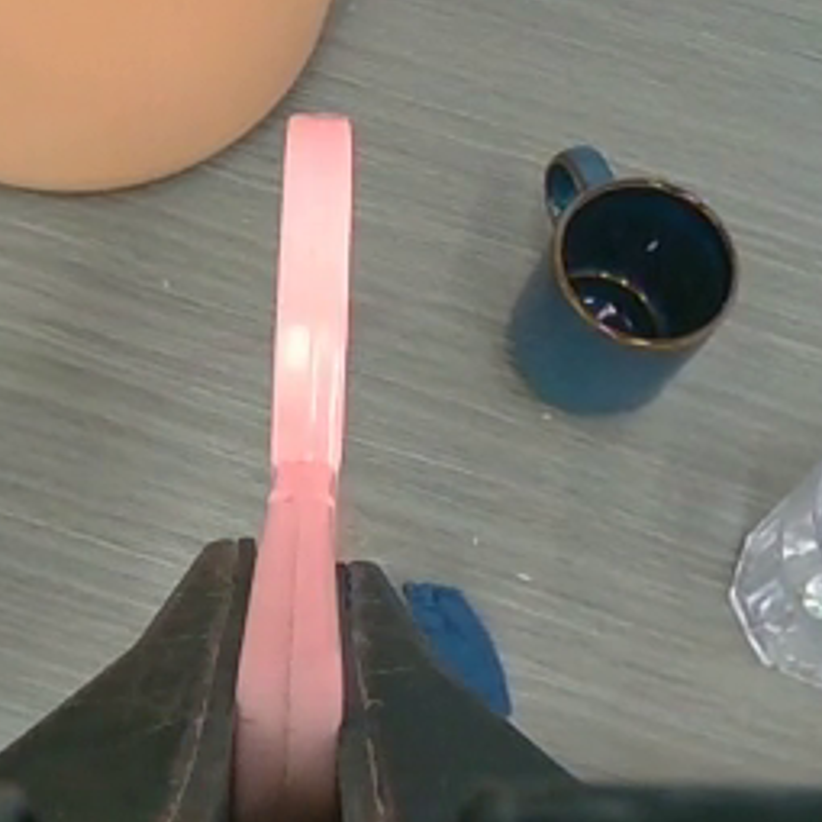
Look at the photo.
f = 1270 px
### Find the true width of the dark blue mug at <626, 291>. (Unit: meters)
Somewhere near 0.066 m.

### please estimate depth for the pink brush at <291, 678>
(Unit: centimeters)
It's roughly 10.5 cm from the lens.

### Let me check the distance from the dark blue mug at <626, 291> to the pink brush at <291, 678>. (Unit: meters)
Roughly 0.391 m.

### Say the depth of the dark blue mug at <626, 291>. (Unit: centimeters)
I'd say 47.1 cm.

